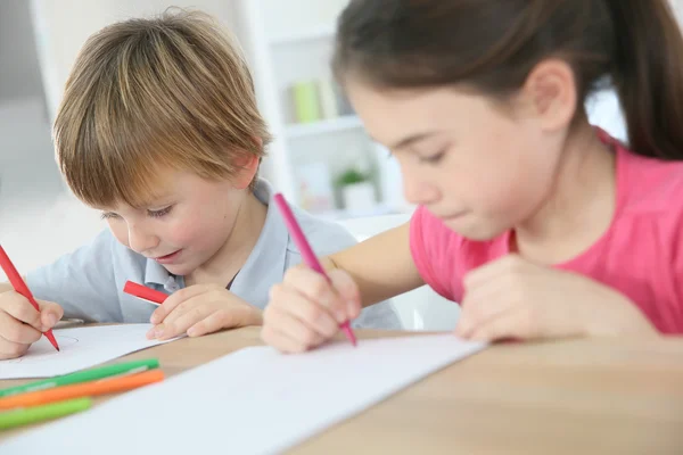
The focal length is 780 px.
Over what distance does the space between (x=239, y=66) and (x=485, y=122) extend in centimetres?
68

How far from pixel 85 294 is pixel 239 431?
892 millimetres

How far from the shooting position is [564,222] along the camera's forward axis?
786mm

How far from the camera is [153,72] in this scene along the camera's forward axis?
1133 mm

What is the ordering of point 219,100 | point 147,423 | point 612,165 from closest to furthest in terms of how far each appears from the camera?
1. point 147,423
2. point 612,165
3. point 219,100

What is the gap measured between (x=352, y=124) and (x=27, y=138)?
1.41 metres

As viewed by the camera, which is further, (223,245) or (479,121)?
(223,245)

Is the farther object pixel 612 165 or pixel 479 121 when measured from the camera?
pixel 612 165

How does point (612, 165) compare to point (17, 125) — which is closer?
point (612, 165)

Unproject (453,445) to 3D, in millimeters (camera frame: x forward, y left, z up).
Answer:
(413, -60, -116)

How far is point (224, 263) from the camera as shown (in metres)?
1.27

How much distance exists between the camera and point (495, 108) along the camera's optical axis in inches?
25.4

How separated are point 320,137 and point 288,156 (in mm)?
184

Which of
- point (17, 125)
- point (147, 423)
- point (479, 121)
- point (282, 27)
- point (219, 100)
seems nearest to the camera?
point (147, 423)

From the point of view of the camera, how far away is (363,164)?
3.64 m

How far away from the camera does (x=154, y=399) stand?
0.60 m

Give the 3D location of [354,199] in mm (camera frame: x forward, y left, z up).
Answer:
(3582, -60, 129)

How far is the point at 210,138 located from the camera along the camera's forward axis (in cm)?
114

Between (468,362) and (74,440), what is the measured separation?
278 mm

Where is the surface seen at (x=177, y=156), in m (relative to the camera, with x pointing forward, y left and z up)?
(1.09, 0.23, 0.10)

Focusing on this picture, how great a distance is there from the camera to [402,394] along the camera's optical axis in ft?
1.68

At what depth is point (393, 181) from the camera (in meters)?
3.53

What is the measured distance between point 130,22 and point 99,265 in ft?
1.36
